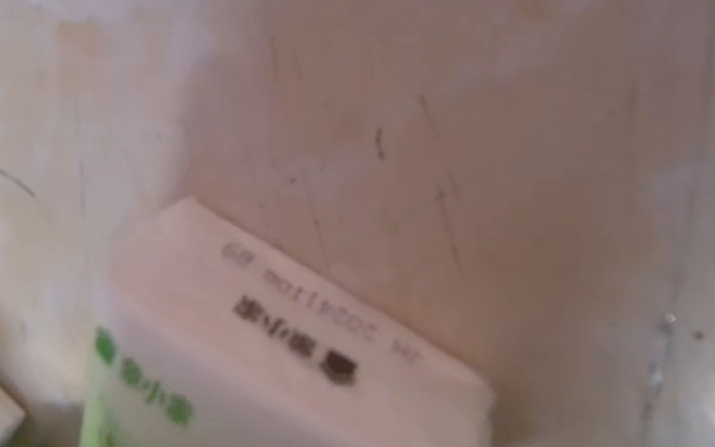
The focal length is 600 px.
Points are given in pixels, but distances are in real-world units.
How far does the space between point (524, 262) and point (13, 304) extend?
3.81 inches

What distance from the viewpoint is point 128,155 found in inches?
3.72

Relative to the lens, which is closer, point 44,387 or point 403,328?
point 403,328

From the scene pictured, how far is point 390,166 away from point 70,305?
6.8cm

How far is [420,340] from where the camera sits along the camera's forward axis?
0.090 metres

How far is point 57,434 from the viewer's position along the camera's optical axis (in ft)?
0.404

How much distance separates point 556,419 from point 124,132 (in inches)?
3.02

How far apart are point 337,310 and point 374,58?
0.108ft

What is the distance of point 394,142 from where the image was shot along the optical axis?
0.275 ft

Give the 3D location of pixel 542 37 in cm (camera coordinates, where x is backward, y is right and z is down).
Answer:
(-7.6, 2.1, -2.1)

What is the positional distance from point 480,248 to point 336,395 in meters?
0.028

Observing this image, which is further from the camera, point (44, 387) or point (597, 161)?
point (44, 387)

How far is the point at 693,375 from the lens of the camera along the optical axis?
0.085m

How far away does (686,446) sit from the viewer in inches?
3.50

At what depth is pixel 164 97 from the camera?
89 millimetres

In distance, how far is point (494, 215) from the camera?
0.084 metres

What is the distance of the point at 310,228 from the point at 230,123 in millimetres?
19

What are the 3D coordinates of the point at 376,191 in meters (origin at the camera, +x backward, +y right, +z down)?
(-0.086, 0.002, -0.004)

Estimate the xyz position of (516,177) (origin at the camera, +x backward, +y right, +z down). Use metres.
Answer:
(-0.081, 0.019, -0.006)

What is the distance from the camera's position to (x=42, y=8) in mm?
89

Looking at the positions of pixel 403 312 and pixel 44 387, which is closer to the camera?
pixel 403 312
